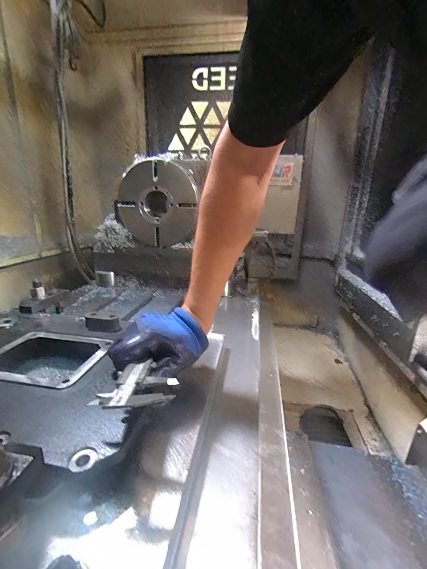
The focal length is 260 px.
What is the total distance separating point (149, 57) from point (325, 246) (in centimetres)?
131.6

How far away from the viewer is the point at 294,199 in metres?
0.748

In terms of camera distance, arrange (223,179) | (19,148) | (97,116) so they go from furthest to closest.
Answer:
(97,116)
(19,148)
(223,179)

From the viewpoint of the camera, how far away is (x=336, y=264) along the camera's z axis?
1.421m

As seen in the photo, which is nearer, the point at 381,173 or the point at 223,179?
the point at 223,179

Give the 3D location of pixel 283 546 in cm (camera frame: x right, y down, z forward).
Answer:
(8.0, 29.8, 29.6)

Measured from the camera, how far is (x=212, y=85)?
1.327m

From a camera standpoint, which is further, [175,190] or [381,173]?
[381,173]

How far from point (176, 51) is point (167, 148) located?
1.419ft

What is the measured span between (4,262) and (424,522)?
4.796 feet

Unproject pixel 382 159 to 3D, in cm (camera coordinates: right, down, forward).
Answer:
(71.6, -52.8, 110.4)

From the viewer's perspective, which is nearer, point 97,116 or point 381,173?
point 381,173

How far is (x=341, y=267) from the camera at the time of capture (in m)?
1.375

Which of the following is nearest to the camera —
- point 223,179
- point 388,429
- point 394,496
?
point 223,179

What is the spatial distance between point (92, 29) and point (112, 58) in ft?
0.421

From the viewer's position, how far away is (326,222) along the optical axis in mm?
1465

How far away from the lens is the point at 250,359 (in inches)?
19.18

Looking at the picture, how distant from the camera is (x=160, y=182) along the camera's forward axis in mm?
757

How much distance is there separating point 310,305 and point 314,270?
21.1 cm

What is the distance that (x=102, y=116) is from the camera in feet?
4.646

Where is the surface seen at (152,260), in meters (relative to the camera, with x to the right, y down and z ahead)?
(-0.192, -0.077, 0.827)

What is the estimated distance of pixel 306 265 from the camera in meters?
1.559

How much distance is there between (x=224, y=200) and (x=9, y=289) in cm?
113.8
